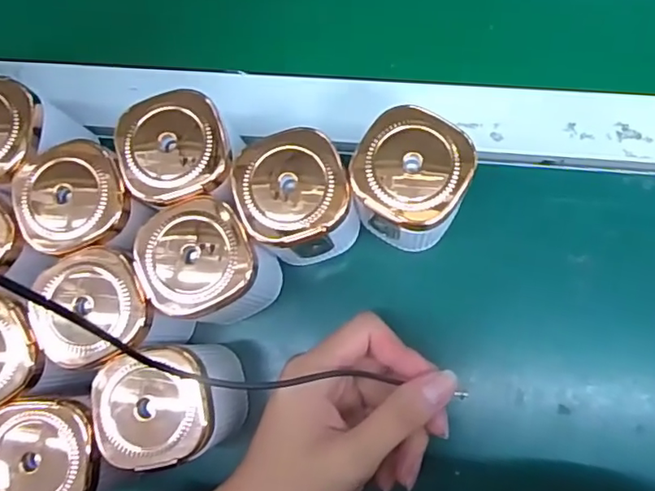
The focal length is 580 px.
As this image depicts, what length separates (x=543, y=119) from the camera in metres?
0.337

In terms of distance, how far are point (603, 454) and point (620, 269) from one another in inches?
3.99

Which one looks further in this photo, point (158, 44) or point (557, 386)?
point (158, 44)

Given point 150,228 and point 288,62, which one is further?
point 288,62

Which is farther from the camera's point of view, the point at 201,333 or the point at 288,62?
the point at 288,62

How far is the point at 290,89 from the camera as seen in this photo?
1.148 ft

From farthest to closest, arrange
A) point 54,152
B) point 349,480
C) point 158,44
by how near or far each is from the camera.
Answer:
point 158,44 > point 54,152 > point 349,480

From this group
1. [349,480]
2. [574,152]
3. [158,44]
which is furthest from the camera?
[158,44]

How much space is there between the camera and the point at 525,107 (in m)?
0.341

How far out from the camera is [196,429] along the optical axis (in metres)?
0.267

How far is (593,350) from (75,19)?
0.902 metres

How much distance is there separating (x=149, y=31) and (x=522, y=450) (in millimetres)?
905

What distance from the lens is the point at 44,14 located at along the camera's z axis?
0.899m

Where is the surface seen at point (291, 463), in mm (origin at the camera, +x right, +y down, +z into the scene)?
(-17, 100, 267)

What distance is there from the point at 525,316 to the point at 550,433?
6.4 centimetres

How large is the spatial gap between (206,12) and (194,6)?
0.021m

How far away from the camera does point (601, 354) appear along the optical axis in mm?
318

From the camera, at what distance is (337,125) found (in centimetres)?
35.1

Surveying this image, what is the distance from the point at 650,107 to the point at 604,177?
4.7 cm

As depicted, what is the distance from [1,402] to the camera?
279 mm

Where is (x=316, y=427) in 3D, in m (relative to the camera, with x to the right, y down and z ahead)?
(-0.005, 0.084, 0.269)

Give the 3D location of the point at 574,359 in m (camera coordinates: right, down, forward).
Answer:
(0.137, 0.063, 0.319)

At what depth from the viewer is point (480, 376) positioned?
0.327 meters
